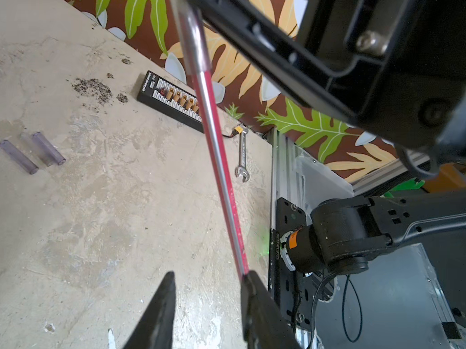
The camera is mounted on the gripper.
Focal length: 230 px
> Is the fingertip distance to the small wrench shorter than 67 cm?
Yes
